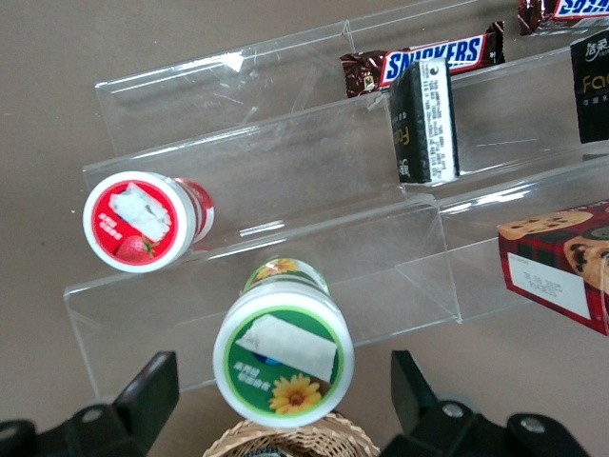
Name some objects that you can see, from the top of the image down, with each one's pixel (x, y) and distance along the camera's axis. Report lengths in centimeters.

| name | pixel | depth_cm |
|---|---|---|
| Snickers bar | [365, 72] | 31.7 |
| small black box | [422, 122] | 22.2 |
| clear acrylic display rack | [291, 166] | 33.4 |
| red cookie box | [558, 261] | 16.9 |
| wicker basket | [333, 435] | 34.3 |

